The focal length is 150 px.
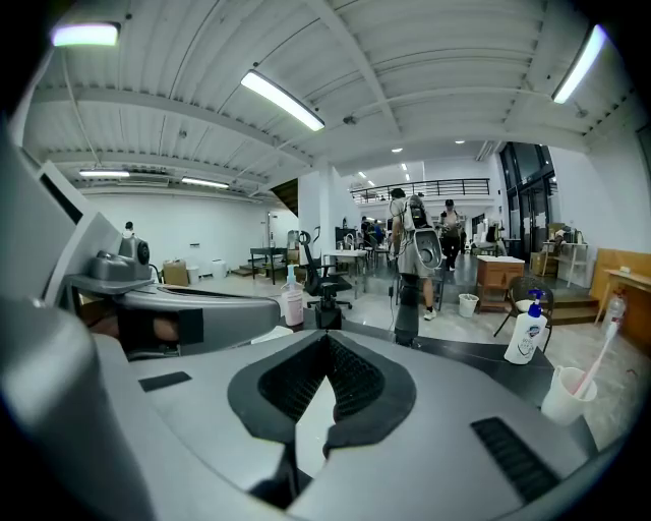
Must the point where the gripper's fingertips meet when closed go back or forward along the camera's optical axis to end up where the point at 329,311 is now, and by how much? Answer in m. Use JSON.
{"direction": "forward", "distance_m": 0.327}

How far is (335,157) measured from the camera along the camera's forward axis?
2.818 m

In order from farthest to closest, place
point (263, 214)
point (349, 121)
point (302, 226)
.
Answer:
point (263, 214)
point (302, 226)
point (349, 121)

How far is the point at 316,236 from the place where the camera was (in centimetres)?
389.1

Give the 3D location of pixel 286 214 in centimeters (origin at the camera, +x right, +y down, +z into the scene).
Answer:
(-172.7, -171.8, 624.0)

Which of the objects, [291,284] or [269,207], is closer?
[291,284]

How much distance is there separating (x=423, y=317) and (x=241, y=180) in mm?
4876

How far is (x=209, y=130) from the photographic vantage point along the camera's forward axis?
1.736 meters

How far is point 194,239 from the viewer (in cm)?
379.1

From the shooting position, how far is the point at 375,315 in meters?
1.928

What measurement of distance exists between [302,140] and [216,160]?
2.014 m

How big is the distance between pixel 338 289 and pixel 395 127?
98.06 inches

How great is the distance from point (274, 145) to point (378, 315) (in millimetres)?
3245

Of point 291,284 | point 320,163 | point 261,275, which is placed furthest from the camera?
point 261,275

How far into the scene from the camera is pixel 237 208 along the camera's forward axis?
4830 mm

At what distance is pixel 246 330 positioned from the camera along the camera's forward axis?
0.087 metres

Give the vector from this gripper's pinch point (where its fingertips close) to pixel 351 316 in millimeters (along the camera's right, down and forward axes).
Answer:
(323, 766, 1837)

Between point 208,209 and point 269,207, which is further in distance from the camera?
point 269,207

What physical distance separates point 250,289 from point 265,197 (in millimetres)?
3665

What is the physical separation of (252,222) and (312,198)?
9.382 ft

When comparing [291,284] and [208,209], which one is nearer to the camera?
[291,284]

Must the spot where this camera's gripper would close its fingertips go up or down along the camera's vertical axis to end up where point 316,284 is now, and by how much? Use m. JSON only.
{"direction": "down", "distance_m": 0.297}

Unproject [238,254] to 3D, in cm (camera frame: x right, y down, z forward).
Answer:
(-311.3, -0.6, 496.4)

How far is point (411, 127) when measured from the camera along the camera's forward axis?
1921 millimetres

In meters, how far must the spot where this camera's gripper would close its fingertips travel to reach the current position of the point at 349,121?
2.270

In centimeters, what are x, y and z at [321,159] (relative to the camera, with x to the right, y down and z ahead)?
(-11.9, -205.7, 299.9)

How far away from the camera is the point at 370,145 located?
237.6 cm
